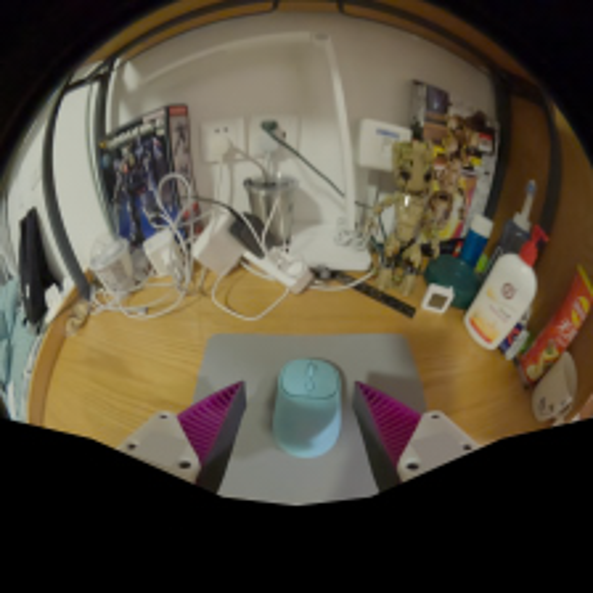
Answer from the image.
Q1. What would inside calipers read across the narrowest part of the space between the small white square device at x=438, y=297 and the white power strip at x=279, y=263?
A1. 17.6 centimetres.

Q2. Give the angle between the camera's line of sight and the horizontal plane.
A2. 44 degrees.

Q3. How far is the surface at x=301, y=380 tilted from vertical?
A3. 81 degrees.

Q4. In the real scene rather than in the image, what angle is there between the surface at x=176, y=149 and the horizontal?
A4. 88 degrees.

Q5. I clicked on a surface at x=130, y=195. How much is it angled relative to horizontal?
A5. 90 degrees.

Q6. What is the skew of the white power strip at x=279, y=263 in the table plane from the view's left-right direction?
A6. 40 degrees.

